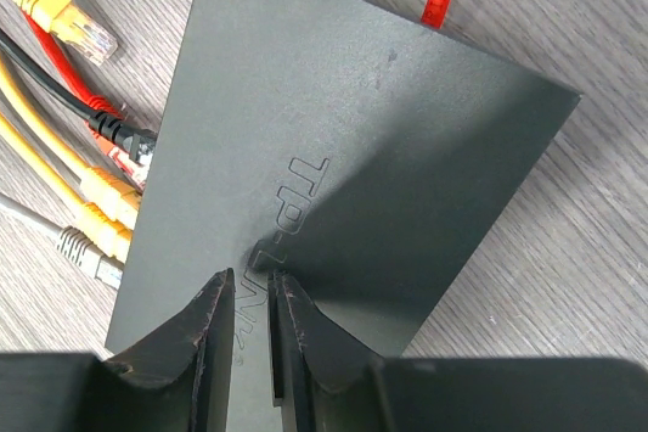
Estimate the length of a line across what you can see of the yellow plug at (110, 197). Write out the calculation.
Physical span ≈ 1.4 cm
Opposite edges: (102, 211), (120, 181)
Span in pixels = √((120 - 102)² + (211 - 181)²) = 35 px
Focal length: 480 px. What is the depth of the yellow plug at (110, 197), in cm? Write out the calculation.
Depth = focal length · physical span / span in pixels = 480 · 1.4 / 35 = 19.2 cm
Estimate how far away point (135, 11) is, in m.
0.181
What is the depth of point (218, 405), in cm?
10.4
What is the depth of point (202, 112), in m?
0.142
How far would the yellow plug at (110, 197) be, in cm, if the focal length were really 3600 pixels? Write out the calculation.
Depth = focal length · physical span / span in pixels = 3600 · 1.4 / 35 = 144.0 cm
